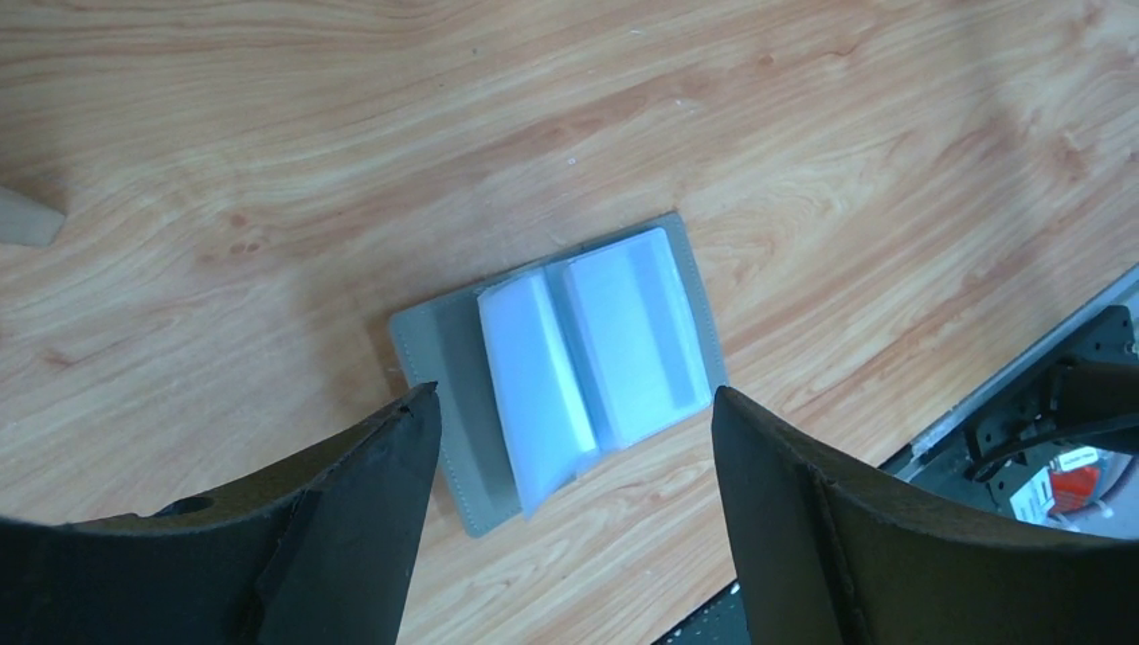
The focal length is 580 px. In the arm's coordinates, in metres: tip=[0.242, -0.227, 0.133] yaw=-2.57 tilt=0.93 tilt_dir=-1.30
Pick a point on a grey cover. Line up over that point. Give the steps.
Grey cover: pixel (437, 329)
Spot straight below the gripper: (480, 363)
Offset right in the picture ≈ -0.018 m
Offset up in the picture ≈ 0.014 m
Picture right, in the arm's axes = (cos(yaw), sin(yaw)) = (cos(-2.57), sin(-2.57)) = (-0.841, -0.541)
Picture up, in the arm's axes = (-sin(yaw), cos(yaw)) = (0.541, -0.841)
Move = offset right * picture right + offset up * picture up = -0.018 * (-0.841, -0.541) + 0.014 * (0.541, -0.841) = (0.023, -0.002) m
New position = tip + move = (0.242, -0.227) + (0.023, -0.002) = (0.265, -0.229) m
Distance to move = sqrt(0.023^2 + (-0.002)^2) = 0.023 m
Lined up before the move (within 0.02 m)? 0.023 >= 0.02, so no
